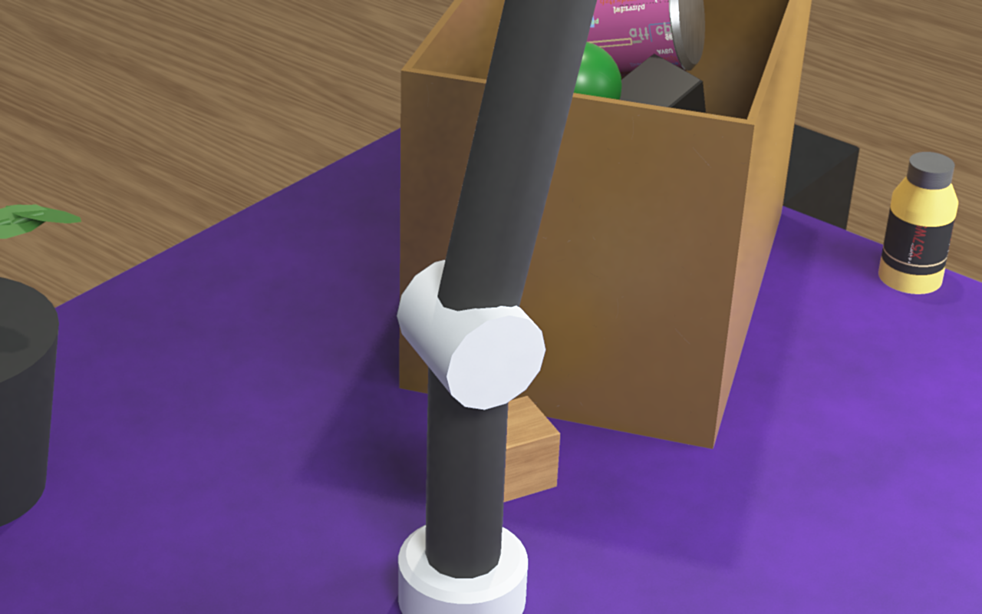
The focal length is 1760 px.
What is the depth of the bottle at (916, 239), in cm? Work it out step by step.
Actual span ≈ 9.8 cm
Endpoints: (906, 291), (934, 153)
Span in pixels = sqrt((934 - 906)^2 + (291 - 153)^2) = 141 px
Distance = focal length * actual span / span in pixels = 1760 * 9.8 / 141 = 122.3 cm
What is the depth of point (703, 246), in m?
0.996
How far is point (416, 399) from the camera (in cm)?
110.1
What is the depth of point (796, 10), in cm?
109.9
